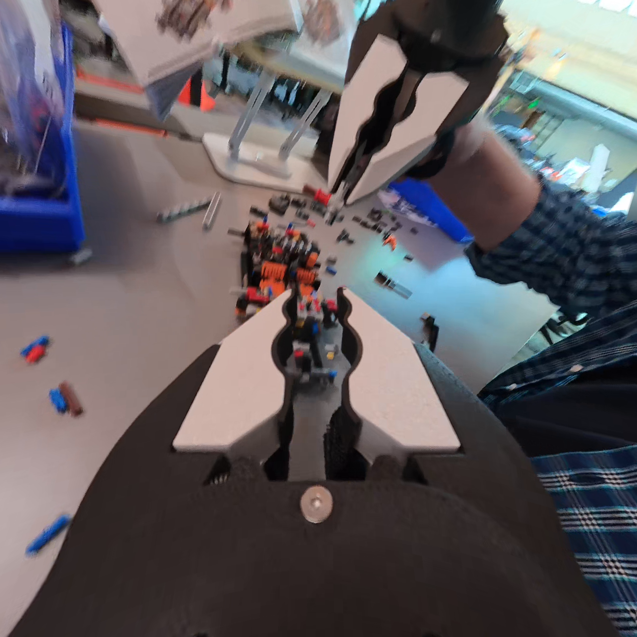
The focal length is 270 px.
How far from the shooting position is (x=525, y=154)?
14.667ft

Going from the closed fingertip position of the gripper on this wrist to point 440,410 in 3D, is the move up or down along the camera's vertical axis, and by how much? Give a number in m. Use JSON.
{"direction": "down", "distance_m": 0.040}

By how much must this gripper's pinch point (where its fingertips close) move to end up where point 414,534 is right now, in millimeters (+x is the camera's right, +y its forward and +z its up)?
(16, -106, -52)

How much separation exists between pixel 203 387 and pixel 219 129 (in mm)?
640

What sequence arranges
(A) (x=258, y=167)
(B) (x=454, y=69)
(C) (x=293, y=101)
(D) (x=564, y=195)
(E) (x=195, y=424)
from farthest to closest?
(C) (x=293, y=101), (A) (x=258, y=167), (D) (x=564, y=195), (B) (x=454, y=69), (E) (x=195, y=424)

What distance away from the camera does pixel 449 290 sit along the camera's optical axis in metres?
0.461

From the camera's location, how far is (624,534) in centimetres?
14.3

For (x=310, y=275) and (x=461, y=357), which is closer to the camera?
(x=310, y=275)

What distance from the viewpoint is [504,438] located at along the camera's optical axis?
0.210 ft

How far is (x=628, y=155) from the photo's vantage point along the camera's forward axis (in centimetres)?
435.3

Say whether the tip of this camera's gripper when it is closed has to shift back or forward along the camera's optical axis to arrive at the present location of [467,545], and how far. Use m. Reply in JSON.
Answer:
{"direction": "back", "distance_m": 0.108}

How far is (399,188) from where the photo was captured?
28.35 inches

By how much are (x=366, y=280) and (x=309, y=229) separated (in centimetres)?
12.3

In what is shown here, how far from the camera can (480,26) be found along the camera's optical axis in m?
0.162

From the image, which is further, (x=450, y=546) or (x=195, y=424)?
(x=195, y=424)

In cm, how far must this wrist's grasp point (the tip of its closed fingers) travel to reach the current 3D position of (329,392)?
11.9

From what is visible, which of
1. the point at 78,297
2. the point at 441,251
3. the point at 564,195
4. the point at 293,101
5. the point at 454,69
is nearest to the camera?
the point at 454,69

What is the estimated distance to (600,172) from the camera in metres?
2.492

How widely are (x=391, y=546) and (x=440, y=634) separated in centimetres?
1.0

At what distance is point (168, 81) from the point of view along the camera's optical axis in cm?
29.7

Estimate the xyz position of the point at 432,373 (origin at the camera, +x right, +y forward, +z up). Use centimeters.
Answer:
(3.5, 8.2, -1.7)

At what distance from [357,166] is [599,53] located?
7037mm

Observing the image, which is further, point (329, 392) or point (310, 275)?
point (310, 275)

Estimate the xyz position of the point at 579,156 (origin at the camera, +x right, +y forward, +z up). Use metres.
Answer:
(4.585, 4.702, 2.857)

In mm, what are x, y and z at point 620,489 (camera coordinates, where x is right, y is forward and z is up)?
(176, 156, -100)

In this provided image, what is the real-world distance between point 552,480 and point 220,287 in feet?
0.997

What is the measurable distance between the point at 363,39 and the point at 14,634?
261mm
